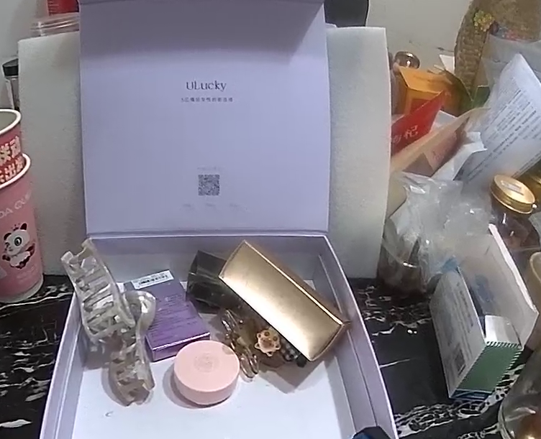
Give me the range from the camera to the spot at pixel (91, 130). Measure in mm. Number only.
371
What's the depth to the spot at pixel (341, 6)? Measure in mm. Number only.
393
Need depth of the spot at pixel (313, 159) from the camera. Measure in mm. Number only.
412
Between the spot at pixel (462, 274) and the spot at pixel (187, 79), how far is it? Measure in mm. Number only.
302
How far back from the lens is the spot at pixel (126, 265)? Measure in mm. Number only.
405
